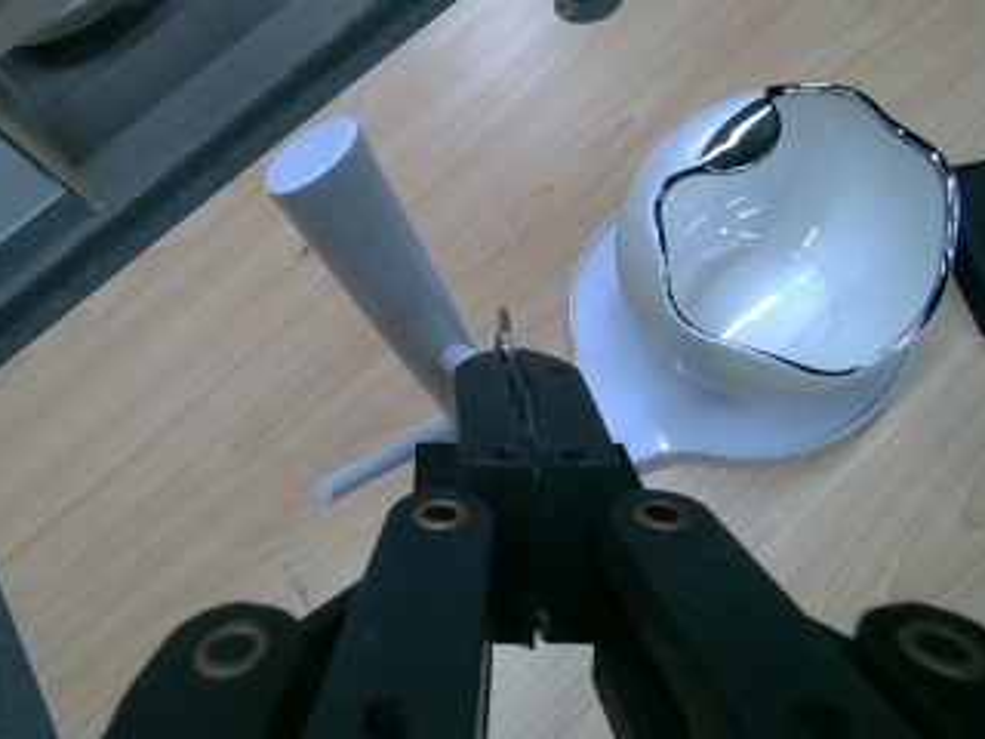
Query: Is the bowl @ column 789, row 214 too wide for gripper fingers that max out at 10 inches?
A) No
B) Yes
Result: A
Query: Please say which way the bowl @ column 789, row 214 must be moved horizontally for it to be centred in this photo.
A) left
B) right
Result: A
